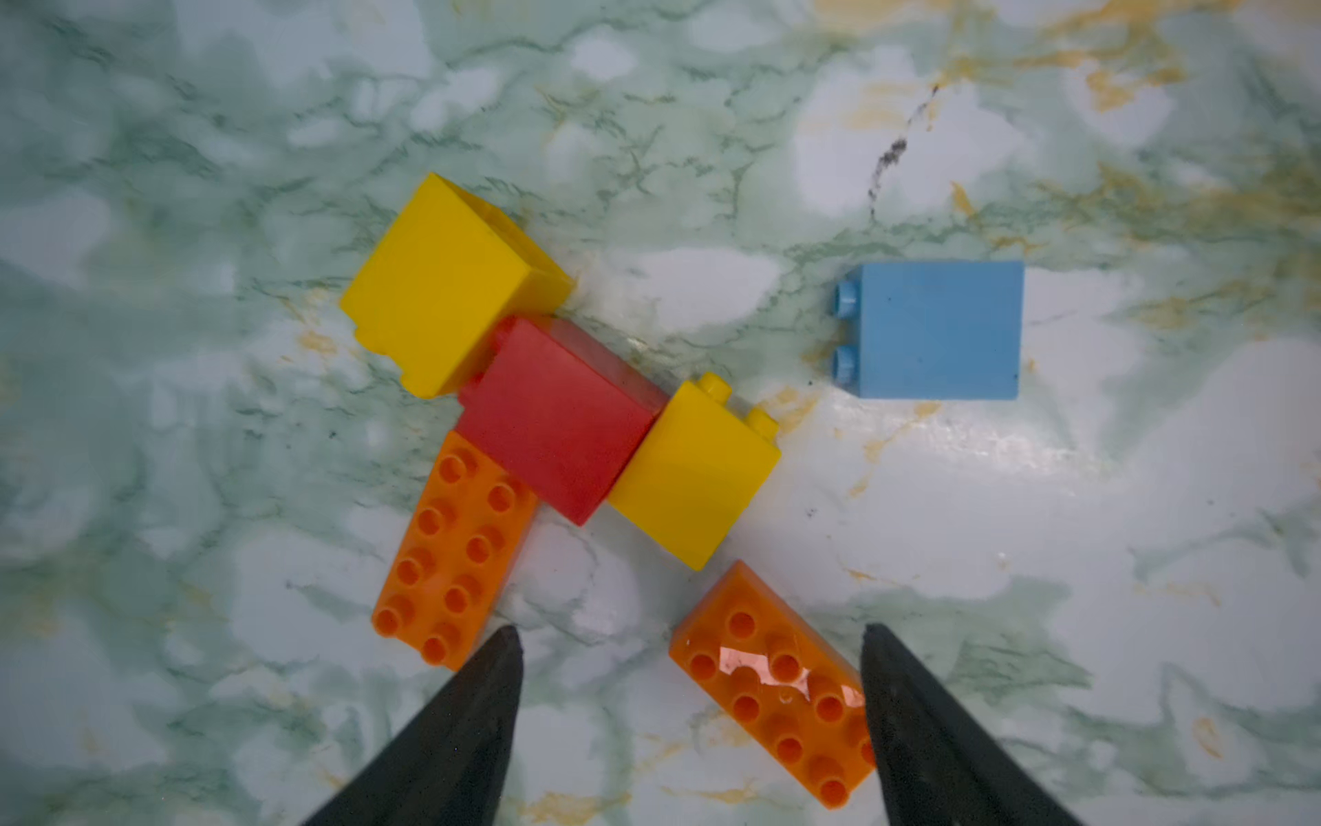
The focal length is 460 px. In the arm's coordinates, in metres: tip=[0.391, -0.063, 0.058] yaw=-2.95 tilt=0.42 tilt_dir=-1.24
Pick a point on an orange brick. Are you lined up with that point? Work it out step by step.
Orange brick: pixel (745, 646)
Going straight down, the gripper lands at: (689, 579)
Gap right in the image ≈ 0.016 m
Gap up in the image ≈ -0.019 m
Image right, in the arm's axes = (cos(yaw), sin(yaw)) = (cos(-2.95), sin(-2.95)) = (-0.982, -0.190)
Image up, in the arm's axes = (-sin(yaw), cos(yaw)) = (0.190, -0.982)
Move = gap right * image right + gap up * image up = 0.016 * (-0.982, -0.190) + (-0.019) * (0.190, -0.982) = (-0.019, 0.016) m
New position = tip + move = (0.391, -0.063) + (-0.019, 0.016) = (0.372, -0.047) m
Distance to move = sqrt((-0.019)^2 + 0.016^2) = 0.025 m
Lined up (within 0.02 m)? 0.025 >= 0.02, so no
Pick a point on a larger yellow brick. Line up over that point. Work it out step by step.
Larger yellow brick: pixel (704, 460)
Going straight down, the gripper lands at: (689, 579)
Gap right in the image ≈ 0.004 m
Gap up in the image ≈ 0.032 m
Image right, in the arm's axes = (cos(yaw), sin(yaw)) = (cos(-2.95), sin(-2.95)) = (-0.982, -0.190)
Image up, in the arm's axes = (-sin(yaw), cos(yaw)) = (0.190, -0.982)
Move = gap right * image right + gap up * image up = 0.004 * (-0.982, -0.190) + 0.032 * (0.190, -0.982) = (0.002, -0.032) m
New position = tip + move = (0.391, -0.063) + (0.002, -0.032) = (0.393, -0.095) m
Distance to move = sqrt(0.002^2 + (-0.032)^2) = 0.032 m
Lined up before the move (within 0.02 m)? 0.032 >= 0.02, so no
